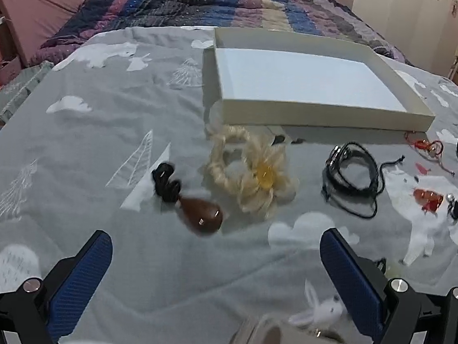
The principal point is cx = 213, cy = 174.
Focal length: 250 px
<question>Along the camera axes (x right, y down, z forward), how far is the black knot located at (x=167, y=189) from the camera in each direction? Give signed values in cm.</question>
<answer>(-3.7, 2.3, 20.3)</answer>
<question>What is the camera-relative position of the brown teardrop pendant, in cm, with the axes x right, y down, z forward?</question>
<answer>(-0.8, 4.2, 19.6)</answer>
